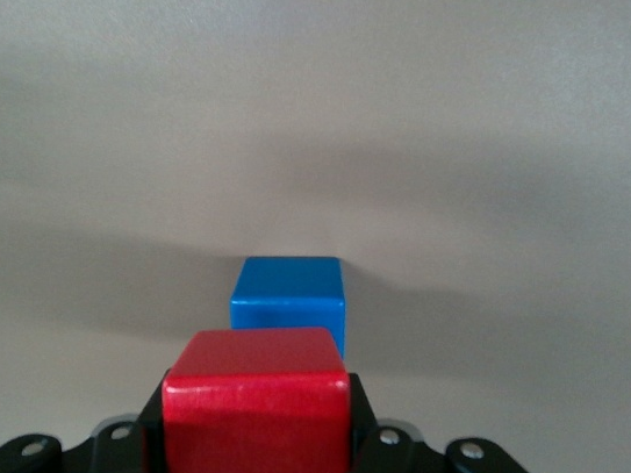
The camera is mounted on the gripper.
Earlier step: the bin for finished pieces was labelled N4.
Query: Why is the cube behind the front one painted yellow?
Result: The cube at the back is actually blue, not yellow.
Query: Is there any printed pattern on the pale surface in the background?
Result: No, the surface is plain, with only soft shadows across it.
Query: Estimate how far from the lens pixel (346, 201) is. [cm]
Result: 22.3 cm
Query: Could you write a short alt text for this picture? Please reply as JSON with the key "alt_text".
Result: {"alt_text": "A red block between black gripper parts, with a blue block behind it on a plain pale grey surface."}
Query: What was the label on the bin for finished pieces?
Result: The bin for finished pieces was labelled N4.
Query: Pick the farther one: pixel (189, 413) or pixel (20, 120).
Result: pixel (20, 120)
Query: quick check: the blue cube @ (288, 299) or the red block @ (252, 416) closer to cam?
Result: the red block
